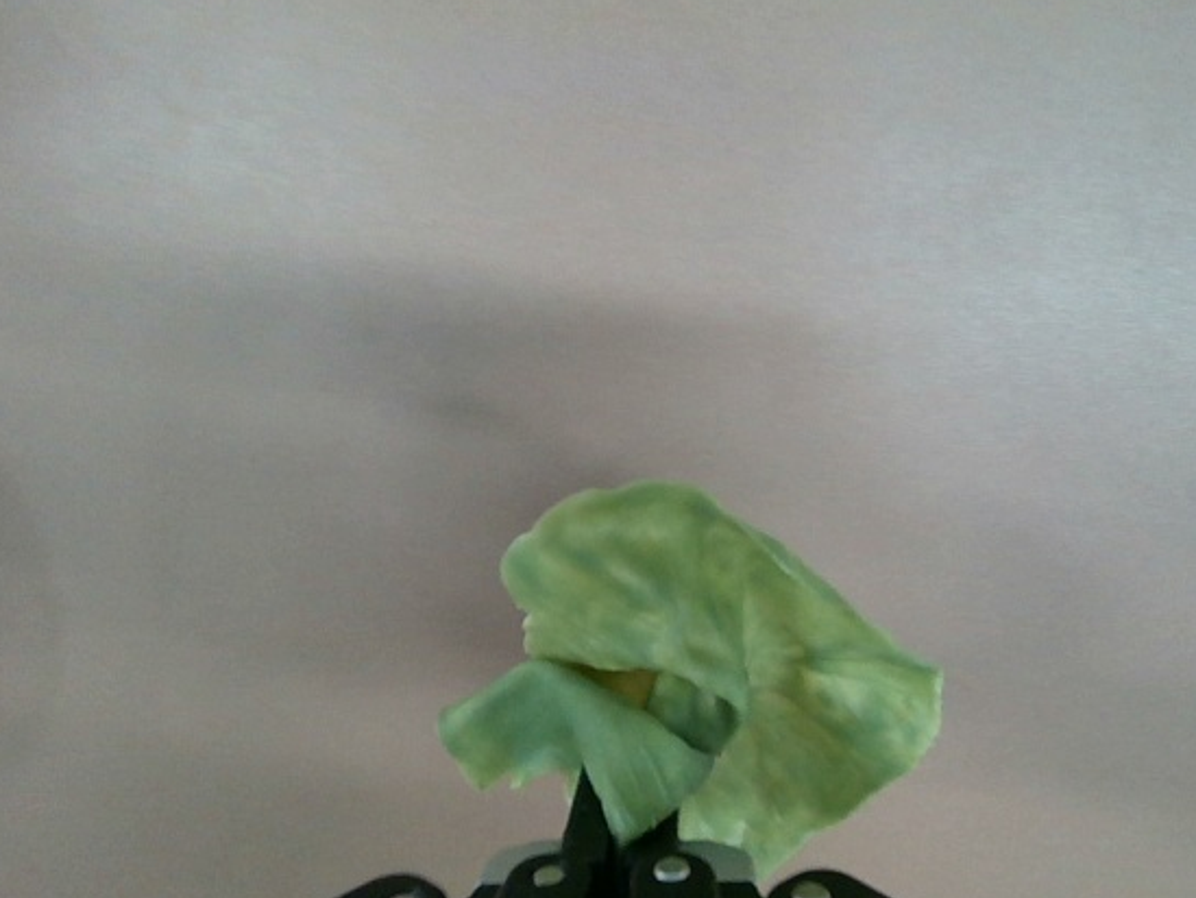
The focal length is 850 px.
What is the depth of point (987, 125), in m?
0.234
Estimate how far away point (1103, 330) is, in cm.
24.3
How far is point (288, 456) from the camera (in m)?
0.276
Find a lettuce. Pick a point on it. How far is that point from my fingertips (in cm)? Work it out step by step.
Where the fingertips would meet: at (631, 798), depth ≈ 16.4 cm
Lettuce: at (704, 674), depth ≈ 14.5 cm
Ahead = object depth - fingertip depth = 14.5 - 16.4 = -1.9 cm
Right of the fingertips ≈ 1.4 cm
Down from the fingertips ≈ -2.8 cm
Straight-line distance = √(ahead² + right² + down²) = √((-1.9)² + 1.4² + (-2.8)²) = 3.7 cm
